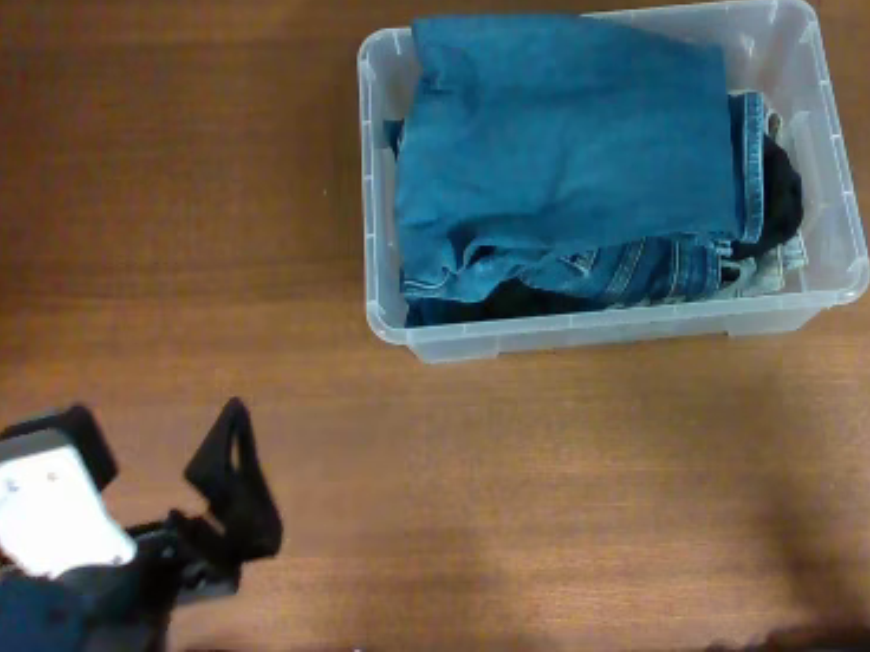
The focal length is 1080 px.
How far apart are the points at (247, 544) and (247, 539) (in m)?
0.004
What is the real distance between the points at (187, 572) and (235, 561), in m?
0.024
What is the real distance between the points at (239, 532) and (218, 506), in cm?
2.4
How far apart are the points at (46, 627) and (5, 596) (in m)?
0.024
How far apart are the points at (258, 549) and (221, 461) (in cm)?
6.2
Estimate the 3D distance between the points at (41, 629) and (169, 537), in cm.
10.2
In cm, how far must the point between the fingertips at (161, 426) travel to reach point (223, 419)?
6.2
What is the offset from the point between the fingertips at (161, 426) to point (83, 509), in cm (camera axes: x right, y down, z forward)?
-1.0, 2.6, -7.8
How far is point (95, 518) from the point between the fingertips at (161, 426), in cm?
8.4
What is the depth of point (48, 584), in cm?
42.6
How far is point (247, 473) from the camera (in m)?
0.578
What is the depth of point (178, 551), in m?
0.521
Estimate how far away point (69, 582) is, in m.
0.427
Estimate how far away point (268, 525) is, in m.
0.551
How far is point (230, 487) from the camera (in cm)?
53.4
